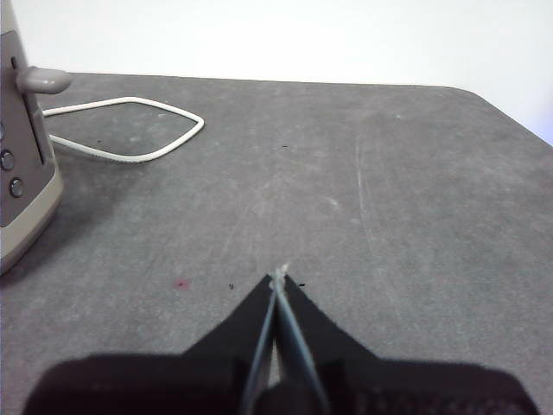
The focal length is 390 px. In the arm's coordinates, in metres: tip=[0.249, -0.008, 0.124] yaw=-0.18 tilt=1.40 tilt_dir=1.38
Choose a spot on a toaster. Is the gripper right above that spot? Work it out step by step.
Toaster: pixel (22, 164)
Spot straight below the gripper: below the picture
Gap right in the picture ≈ -0.178 m
Gap up in the picture ≈ 0.147 m
Picture right, in the arm's axes = (cos(yaw), sin(yaw)) = (cos(-0.18), sin(-0.18)) = (0.984, -0.179)
Picture up, in the arm's axes = (-sin(yaw), cos(yaw)) = (0.179, 0.984)
Move = gap right × picture right + gap up × picture up = -0.178 × (0.984, -0.179) + 0.147 × (0.179, 0.984) = (-0.149, 0.177) m
New position = tip + move = (0.249, -0.008) + (-0.149, 0.177) = (0.100, 0.169) m
Length of the move = √((-0.149)² + 0.177²) = 0.231 m
Lined up (within 0.02 m)? 0.231 ≥ 0.02, so no
